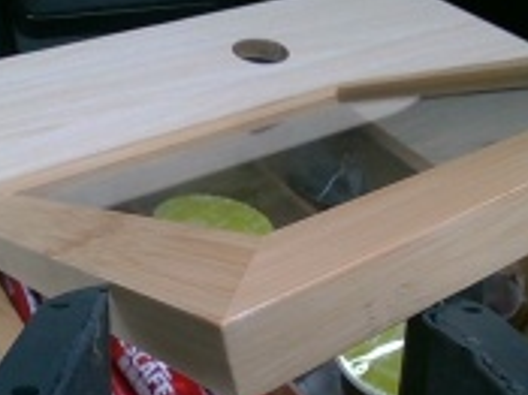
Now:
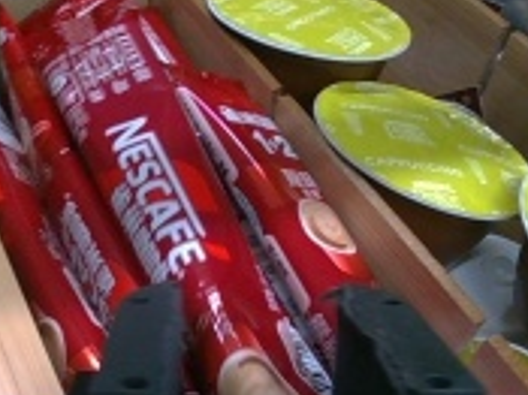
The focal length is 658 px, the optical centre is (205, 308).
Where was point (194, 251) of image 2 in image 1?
[167, 388]
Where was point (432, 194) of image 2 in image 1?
hidden
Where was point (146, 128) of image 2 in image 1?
hidden
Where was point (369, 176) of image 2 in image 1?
hidden
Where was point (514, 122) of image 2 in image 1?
hidden
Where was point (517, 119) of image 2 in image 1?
hidden
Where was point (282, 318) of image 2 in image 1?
out of view
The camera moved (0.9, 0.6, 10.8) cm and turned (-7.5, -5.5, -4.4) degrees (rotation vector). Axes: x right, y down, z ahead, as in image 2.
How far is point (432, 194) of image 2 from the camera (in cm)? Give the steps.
In image 1: hidden, so can't triangulate
Estimated depth ≈ 12.8 cm
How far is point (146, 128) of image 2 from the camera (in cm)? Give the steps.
In image 1: hidden, so can't triangulate
Estimated depth ≈ 12.5 cm
